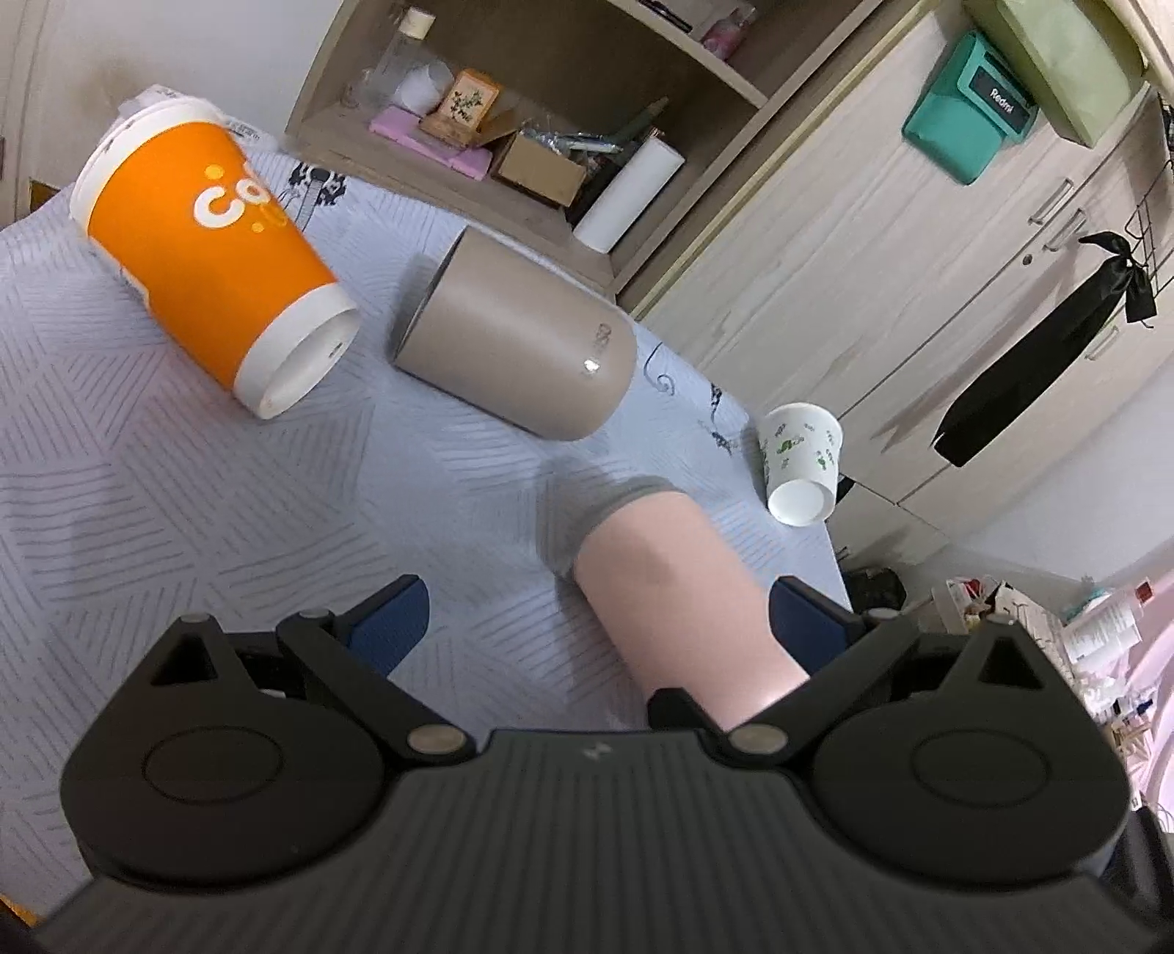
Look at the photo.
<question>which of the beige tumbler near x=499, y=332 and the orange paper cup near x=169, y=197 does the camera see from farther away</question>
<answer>beige tumbler</answer>
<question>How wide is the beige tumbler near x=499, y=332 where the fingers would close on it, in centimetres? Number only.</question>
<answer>7.1</answer>
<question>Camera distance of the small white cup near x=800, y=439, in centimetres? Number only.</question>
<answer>39.4</answer>
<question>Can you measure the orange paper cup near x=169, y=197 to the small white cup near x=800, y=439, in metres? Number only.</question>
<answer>0.412</answer>
